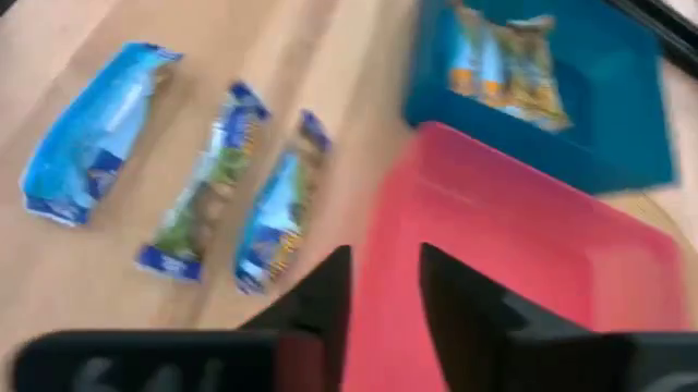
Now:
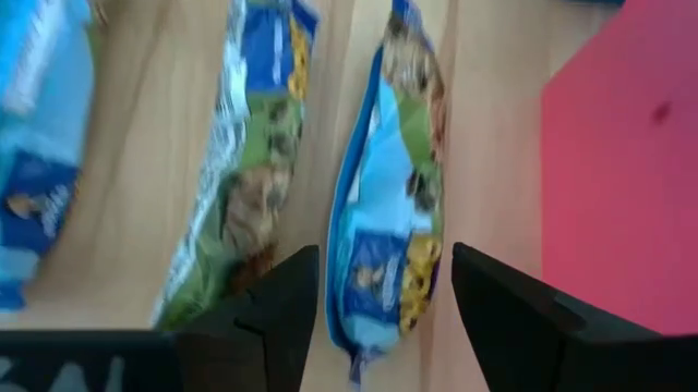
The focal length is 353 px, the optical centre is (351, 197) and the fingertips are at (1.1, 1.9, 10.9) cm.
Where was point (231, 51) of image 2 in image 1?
[217, 125]
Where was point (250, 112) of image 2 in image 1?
[219, 156]
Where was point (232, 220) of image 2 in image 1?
[199, 203]
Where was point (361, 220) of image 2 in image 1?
[261, 220]
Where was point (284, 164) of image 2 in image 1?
[230, 183]
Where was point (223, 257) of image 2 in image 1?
[191, 218]
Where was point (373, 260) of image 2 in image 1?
[261, 239]
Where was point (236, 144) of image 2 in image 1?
[209, 168]
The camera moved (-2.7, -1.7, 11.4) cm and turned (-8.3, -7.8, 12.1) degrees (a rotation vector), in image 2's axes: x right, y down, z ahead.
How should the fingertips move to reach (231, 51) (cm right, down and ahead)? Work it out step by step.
In image 1: (217, 125)
Lens distortion: small
Corrected for the turn = (217, 125) rotated by (8.3, 7.8, -12.1) degrees = (249, 100)
Disparity in y = 100 − 51 = 49 px
Pixels from centre = 100 − 197 = -97 px
Depth = (focal length × move down − pixels from centre × move ahead) / disparity = (353 × (-1.7) − (-97) × 11.4) / 49 = (-600.1 − (-1105.8)) / 49 = 505.7 / 49 = 10.3 cm
Right of the camera = (x − centre x) × depth / focal length = (231 − 351) × 10.3 / 353 = -3.5 cm
Down from the camera = (y − centre y) × depth / focal length = (51 − 197) × 10.3 / 353 = -4.3 cm
Offset = (right, down, depth) − fingertips = (-3.5, -4.3, 10.3) − (1.1, 1.9, 10.9) = (-4.6, -6.2, -0.6) cm
Would closing now pinch that exact spot? no
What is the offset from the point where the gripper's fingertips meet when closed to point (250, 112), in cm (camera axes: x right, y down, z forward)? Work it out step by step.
In image 1: (219, 156)
Lens distortion: small, but the parallax is too slight for a reliable depth
Depth ≈ 10.3 cm
Right of the camera = (x − centre x) × depth / focal length = (250 − 351) × 10.3 / 353 = -2.9 cm
Down from the camera = (y − centre y) × depth / focal length = (112 − 197) × 10.3 / 353 = -2.5 cm
Offset = (right, down, depth) − fingertips = (-2.9, -2.5, 10.3) − (1.1, 1.9, 10.9) = (-4.0, -4.4, -0.6) cm
Would closing now pinch that exact spot? no
